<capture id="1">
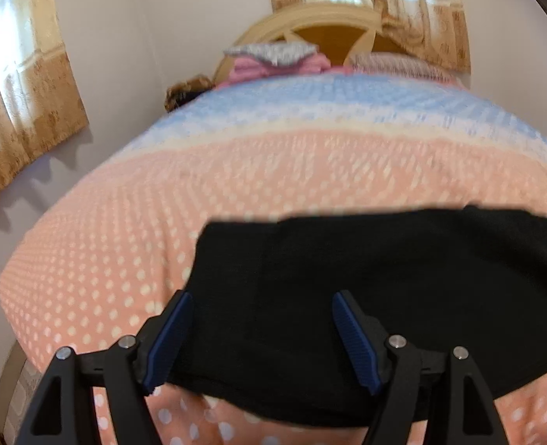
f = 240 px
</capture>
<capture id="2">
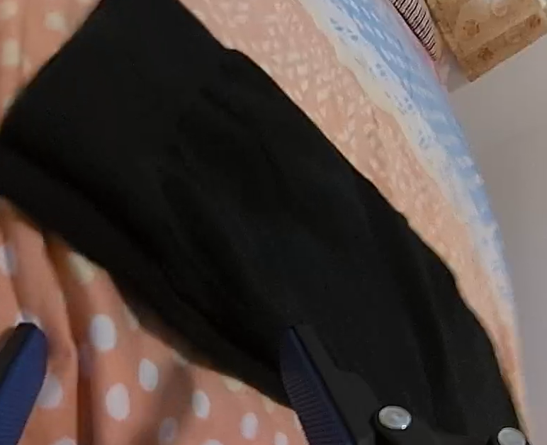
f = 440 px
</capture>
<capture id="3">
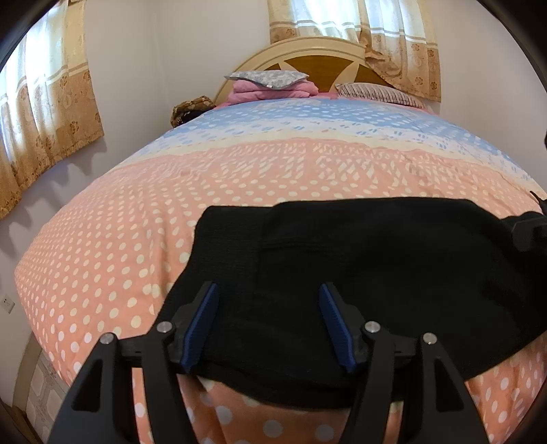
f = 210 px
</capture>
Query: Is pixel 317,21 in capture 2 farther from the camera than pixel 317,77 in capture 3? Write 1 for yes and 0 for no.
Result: 0
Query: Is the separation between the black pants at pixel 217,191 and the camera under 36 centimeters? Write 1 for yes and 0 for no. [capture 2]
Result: 1
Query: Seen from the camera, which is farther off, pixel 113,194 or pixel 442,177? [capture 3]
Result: pixel 113,194
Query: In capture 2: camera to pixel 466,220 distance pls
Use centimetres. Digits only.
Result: 72
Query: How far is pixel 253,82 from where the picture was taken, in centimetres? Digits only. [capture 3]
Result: 114
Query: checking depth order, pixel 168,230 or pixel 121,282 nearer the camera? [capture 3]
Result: pixel 121,282
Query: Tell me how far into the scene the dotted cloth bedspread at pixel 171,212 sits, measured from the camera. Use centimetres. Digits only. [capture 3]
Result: 22
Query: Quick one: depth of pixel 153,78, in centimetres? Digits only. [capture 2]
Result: 17
